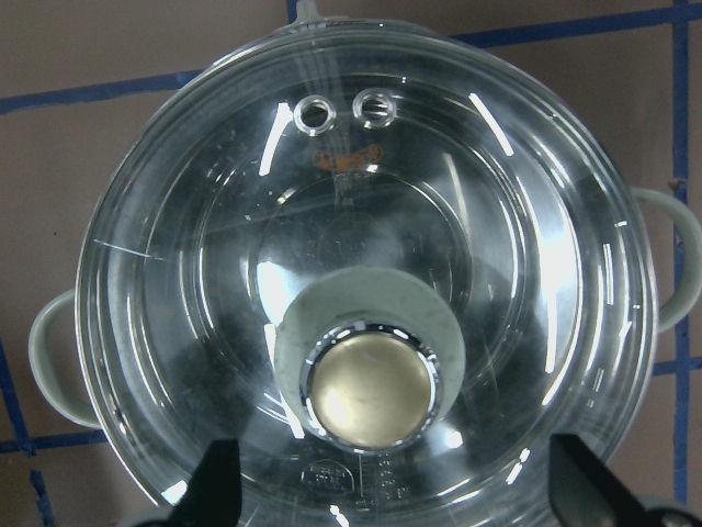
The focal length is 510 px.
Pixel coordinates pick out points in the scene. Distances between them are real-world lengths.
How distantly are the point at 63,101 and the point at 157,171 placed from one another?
6.41 inches

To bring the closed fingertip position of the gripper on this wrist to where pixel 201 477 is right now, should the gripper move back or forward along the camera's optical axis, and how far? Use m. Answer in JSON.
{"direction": "back", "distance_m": 0.037}

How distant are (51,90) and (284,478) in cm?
27.5

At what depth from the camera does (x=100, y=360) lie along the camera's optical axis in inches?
8.49

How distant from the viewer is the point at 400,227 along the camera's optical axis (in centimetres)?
30.0

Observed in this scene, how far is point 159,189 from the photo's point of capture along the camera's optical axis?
21.7 cm

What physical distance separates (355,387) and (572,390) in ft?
0.424

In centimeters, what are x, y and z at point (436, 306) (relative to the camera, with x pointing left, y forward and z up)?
(-2.8, 18.0, -1.7)

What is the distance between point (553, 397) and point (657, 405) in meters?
0.181

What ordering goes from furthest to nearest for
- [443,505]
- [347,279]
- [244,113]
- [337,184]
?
[337,184], [443,505], [244,113], [347,279]

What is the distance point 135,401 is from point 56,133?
198 millimetres

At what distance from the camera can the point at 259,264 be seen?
295 millimetres

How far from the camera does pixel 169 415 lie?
236 mm

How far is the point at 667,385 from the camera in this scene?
0.362 metres

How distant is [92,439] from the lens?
0.367 m

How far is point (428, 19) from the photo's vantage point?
0.312 metres

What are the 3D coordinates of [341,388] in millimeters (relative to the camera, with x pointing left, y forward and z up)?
(5, 153, -39)

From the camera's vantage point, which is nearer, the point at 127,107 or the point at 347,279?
the point at 347,279

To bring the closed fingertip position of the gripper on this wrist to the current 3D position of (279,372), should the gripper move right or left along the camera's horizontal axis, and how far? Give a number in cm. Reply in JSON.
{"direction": "left", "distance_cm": 3.9}

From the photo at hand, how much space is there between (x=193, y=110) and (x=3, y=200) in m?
0.213

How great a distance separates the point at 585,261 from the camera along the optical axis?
22.5cm

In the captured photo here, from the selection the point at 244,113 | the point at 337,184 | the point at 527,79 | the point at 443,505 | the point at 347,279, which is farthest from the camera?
the point at 337,184

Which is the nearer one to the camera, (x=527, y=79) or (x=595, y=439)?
(x=527, y=79)

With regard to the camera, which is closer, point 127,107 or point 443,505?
point 443,505

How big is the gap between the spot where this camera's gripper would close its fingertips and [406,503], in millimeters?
107

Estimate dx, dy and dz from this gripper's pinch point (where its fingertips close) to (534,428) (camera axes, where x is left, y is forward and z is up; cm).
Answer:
(-7.3, 8.1, -2.0)

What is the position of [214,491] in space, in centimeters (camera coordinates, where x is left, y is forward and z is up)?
(3.4, 12.1, -5.5)
